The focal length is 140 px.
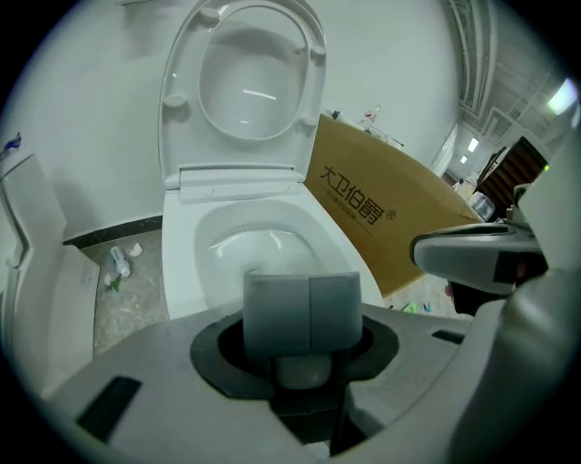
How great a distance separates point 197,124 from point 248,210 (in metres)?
0.221

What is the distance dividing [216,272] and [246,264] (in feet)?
0.348

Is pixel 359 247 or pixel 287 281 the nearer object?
pixel 287 281

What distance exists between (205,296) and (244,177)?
26.9 centimetres

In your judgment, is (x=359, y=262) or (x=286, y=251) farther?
(x=286, y=251)

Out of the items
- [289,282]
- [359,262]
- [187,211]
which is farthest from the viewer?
[359,262]

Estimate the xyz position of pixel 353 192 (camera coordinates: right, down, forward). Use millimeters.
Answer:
(249, -154, 513)

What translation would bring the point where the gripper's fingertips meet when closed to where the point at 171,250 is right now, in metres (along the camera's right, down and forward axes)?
(-0.193, -0.023, 0.061)

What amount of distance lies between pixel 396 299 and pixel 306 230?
2.916ft

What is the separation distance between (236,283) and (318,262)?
0.819 ft

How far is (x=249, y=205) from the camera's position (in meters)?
0.320

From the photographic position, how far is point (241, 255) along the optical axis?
0.390 meters

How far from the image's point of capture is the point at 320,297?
63mm

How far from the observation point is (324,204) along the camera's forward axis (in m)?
0.655

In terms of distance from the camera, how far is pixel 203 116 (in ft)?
0.626

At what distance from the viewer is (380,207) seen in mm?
435

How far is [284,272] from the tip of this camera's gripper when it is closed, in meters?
0.327

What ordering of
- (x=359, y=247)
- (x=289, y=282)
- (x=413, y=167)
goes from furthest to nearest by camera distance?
(x=359, y=247) > (x=413, y=167) > (x=289, y=282)

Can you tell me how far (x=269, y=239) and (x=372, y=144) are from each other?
49.5 centimetres

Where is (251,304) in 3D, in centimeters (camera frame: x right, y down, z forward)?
(-1.9, 3.7, 6.1)

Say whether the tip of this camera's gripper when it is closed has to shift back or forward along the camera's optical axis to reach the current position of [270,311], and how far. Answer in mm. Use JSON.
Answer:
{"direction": "back", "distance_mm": 49}

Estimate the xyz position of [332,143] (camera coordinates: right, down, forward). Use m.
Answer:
(0.185, -0.391, 0.540)

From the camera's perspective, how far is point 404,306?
2.298 feet

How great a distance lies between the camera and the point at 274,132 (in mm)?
308

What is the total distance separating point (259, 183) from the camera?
0.334m

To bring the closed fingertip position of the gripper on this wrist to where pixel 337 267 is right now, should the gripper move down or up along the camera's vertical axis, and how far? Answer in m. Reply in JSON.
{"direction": "down", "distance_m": 0.026}

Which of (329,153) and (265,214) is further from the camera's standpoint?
(329,153)
